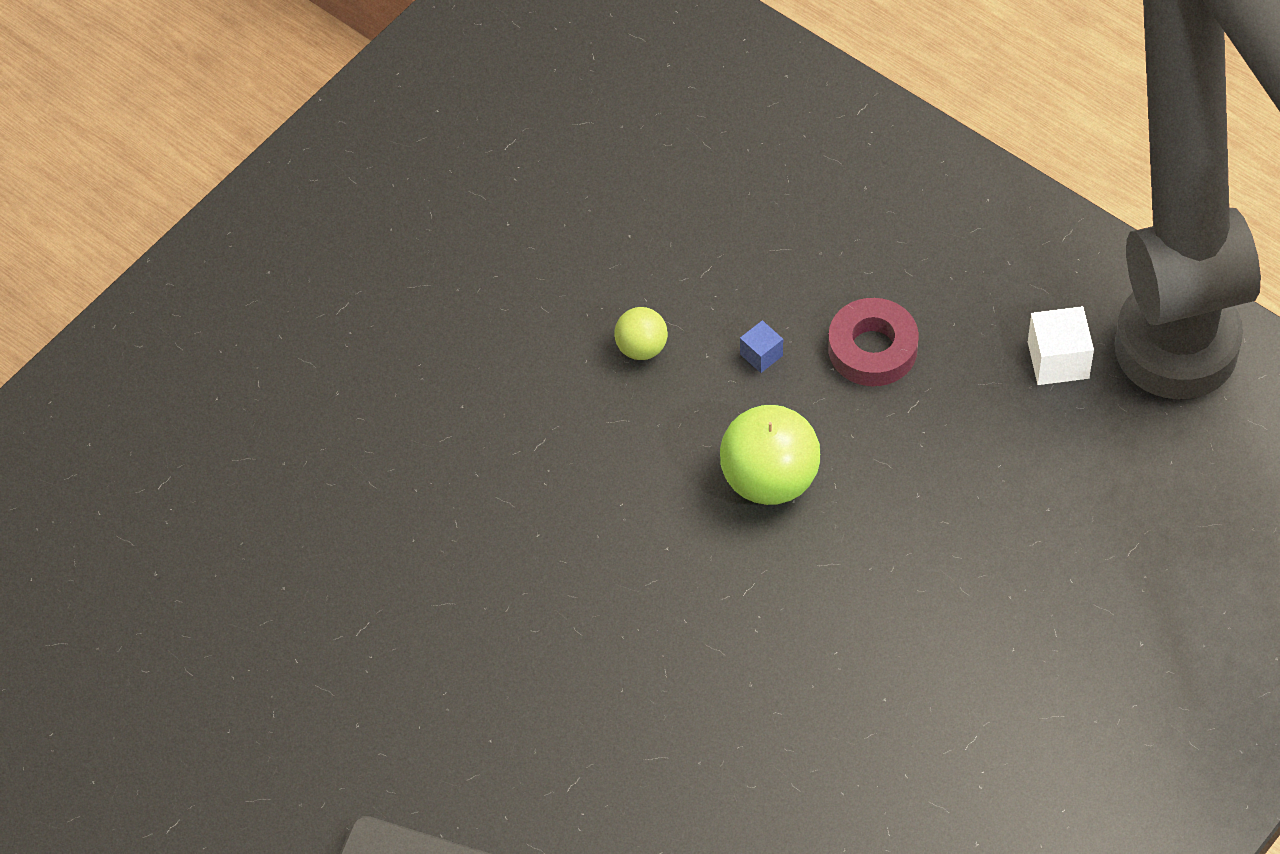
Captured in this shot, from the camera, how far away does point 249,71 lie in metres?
3.699

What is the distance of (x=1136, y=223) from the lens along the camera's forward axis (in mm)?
3549

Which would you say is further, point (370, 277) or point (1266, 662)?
point (370, 277)

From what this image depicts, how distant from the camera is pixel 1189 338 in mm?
2356

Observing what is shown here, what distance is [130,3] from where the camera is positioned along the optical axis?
3.758m

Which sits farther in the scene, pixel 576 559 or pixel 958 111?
pixel 958 111

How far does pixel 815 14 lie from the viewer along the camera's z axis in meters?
3.717

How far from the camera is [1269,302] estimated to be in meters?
3.488

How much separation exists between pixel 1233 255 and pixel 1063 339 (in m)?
0.152

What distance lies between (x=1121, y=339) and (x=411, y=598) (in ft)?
1.833

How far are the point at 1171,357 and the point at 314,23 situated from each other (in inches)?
63.69

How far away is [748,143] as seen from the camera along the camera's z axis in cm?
253.2

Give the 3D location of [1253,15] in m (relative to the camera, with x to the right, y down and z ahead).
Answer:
(0.401, -0.269, 2.101)

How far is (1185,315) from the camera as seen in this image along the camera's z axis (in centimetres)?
231.3

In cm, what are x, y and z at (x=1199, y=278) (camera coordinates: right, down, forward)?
(39.8, -10.6, 229.0)

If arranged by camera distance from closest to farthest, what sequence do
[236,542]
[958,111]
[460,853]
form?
1. [460,853]
2. [236,542]
3. [958,111]

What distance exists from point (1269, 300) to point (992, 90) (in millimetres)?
407
